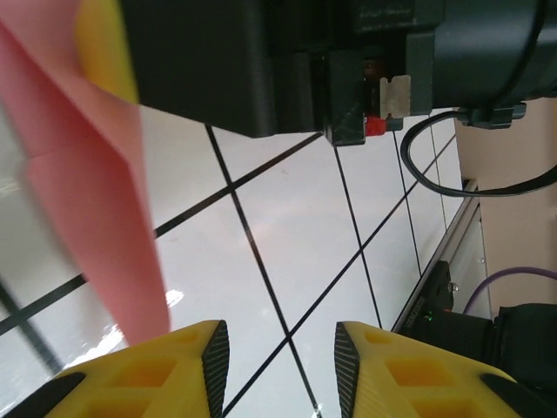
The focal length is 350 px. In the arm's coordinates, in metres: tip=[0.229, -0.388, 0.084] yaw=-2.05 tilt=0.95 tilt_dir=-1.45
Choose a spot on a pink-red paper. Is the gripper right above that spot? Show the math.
Pink-red paper: pixel (80, 134)
Going straight down, the gripper lands at: (145, 295)
Gap right in the picture ~ -0.026 m
Gap up in the picture ~ 0.062 m
Picture right, in the arm's axes = (cos(yaw), sin(yaw)) = (cos(-2.05), sin(-2.05)) = (-0.461, -0.887)
Picture up, in the arm's axes = (-sin(yaw), cos(yaw)) = (0.887, -0.461)
Move = gap right * picture right + gap up * picture up = -0.026 * (-0.461, -0.887) + 0.062 * (0.887, -0.461) = (0.067, -0.006) m
Goal = tip + move = (0.229, -0.388) + (0.067, -0.006) = (0.296, -0.394) m
Distance to move = sqrt(0.067**2 + (-0.006)**2) = 0.067 m
Lined up (within 0.02 m)? 0.067 >= 0.02, so no
